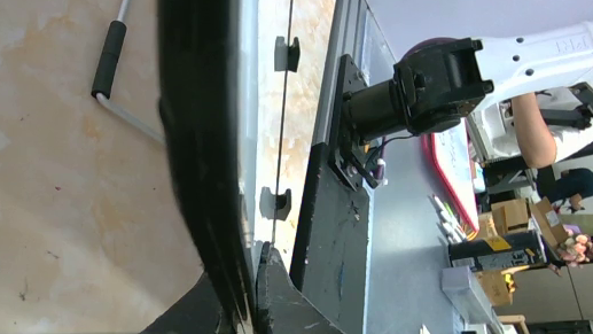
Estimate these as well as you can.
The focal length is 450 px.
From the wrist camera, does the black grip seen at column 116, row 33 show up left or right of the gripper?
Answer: left
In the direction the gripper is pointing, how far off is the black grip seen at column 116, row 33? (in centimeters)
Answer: 16.5
